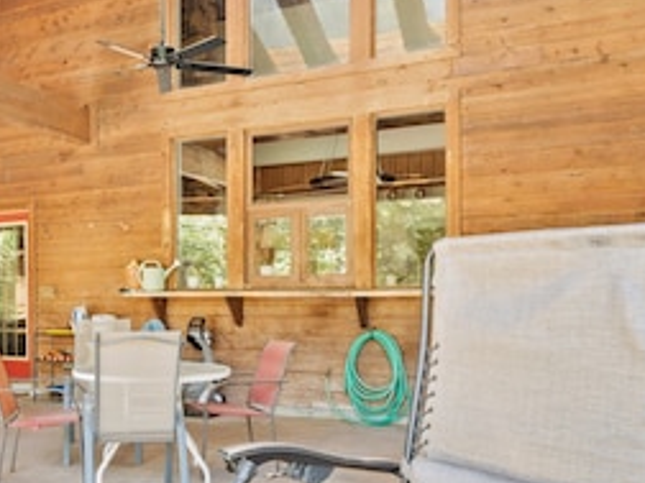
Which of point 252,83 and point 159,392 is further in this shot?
point 252,83

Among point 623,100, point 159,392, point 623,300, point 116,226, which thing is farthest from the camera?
point 116,226

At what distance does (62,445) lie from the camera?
185 inches

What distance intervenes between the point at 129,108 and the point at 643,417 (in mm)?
6684

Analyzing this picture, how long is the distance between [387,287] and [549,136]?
63.7 inches

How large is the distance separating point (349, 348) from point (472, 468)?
16.8 feet

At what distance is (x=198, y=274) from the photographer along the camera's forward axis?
7.39 metres

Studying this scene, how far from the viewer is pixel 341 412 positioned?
683 cm

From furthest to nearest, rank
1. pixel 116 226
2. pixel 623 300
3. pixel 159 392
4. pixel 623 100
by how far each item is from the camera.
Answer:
pixel 116 226 → pixel 623 100 → pixel 159 392 → pixel 623 300

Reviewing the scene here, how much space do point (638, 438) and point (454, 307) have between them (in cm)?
49

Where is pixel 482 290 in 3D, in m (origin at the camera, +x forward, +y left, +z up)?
(1.94, -0.35, -0.12)

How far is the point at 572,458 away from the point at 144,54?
6.55 metres

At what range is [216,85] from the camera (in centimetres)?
740

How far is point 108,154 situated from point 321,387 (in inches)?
121

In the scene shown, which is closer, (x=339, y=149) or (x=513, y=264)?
(x=513, y=264)

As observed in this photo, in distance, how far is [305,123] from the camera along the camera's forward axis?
7.15m

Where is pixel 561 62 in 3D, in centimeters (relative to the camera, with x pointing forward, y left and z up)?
(649, -165, 127)

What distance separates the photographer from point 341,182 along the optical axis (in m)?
7.06

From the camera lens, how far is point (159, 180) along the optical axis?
7.46 m

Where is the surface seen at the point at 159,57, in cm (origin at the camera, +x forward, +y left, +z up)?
(557, 116, 128)

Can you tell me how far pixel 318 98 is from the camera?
7.12m

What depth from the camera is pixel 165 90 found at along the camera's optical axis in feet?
18.5

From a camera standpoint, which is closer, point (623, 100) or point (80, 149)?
point (623, 100)
